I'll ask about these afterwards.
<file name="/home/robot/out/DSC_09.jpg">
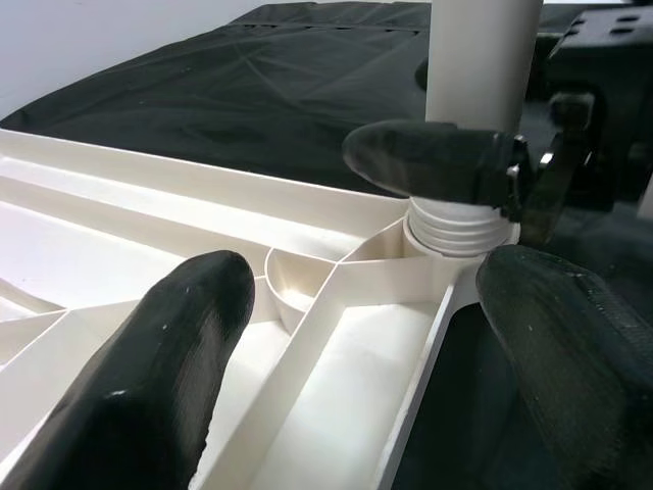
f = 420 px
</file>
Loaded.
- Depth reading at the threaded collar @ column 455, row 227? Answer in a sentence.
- The z-distance from the camera to the threaded collar @ column 455, row 227 is 16.3 cm.
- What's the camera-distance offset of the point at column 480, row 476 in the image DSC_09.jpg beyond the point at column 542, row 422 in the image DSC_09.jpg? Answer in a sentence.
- Seen from the camera, the point at column 480, row 476 in the image DSC_09.jpg lies further off than the point at column 542, row 422 in the image DSC_09.jpg by about 7.2 cm.
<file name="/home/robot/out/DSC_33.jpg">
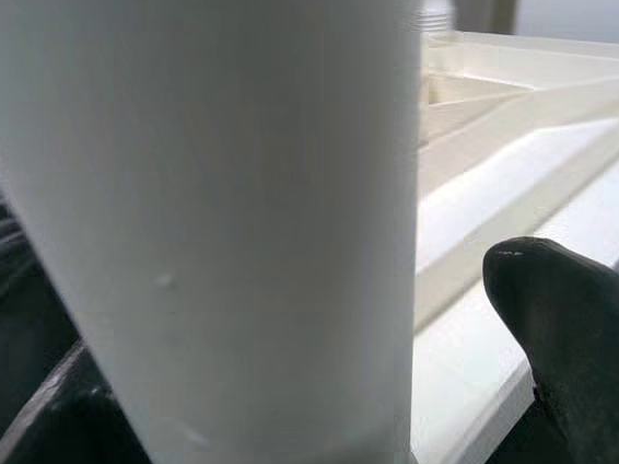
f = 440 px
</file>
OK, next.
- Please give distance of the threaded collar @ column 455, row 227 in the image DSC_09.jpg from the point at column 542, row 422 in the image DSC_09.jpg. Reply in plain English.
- Straight-line distance, the threaded collar @ column 455, row 227 in the image DSC_09.jpg to the point at column 542, row 422 in the image DSC_09.jpg: 9.7 cm.
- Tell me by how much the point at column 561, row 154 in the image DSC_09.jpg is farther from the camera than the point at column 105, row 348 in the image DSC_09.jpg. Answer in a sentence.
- The distance from the camera to the point at column 561, row 154 in the image DSC_09.jpg minus the distance to the point at column 105, row 348 in the image DSC_09.jpg comes out to 7.9 cm.
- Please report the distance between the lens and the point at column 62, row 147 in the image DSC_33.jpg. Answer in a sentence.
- The point at column 62, row 147 in the image DSC_33.jpg has a depth from the camera of 8.0 cm.
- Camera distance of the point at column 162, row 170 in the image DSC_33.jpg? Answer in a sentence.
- The photo places the point at column 162, row 170 in the image DSC_33.jpg at a depth of 7.8 cm.
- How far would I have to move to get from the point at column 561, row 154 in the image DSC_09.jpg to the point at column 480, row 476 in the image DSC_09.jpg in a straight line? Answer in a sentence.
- Taking depth into account, the point at column 561, row 154 in the image DSC_09.jpg and the point at column 480, row 476 in the image DSC_09.jpg are 11.8 cm apart.
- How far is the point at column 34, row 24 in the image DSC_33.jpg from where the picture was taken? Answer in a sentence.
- Measured from the camera, the point at column 34, row 24 in the image DSC_33.jpg is 6.9 cm away.
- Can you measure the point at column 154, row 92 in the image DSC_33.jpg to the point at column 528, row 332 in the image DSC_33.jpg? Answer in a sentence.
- The direct distance between the point at column 154, row 92 in the image DSC_33.jpg and the point at column 528, row 332 in the image DSC_33.jpg works out to 7.9 cm.
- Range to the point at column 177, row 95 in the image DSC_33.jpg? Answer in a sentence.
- The depth of the point at column 177, row 95 in the image DSC_33.jpg is 7.4 cm.
